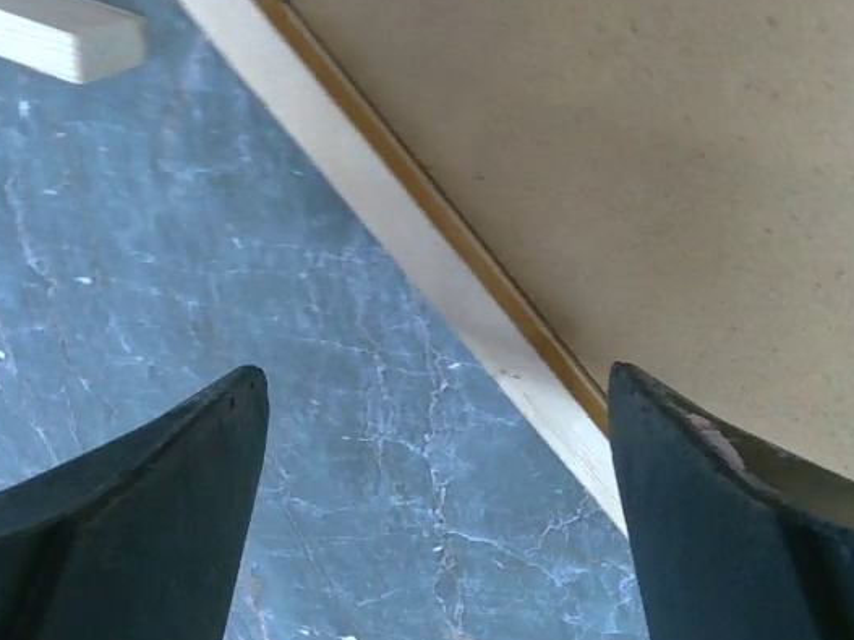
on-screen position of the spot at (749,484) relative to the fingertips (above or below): below
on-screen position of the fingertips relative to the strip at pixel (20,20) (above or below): below
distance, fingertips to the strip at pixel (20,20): 127 mm
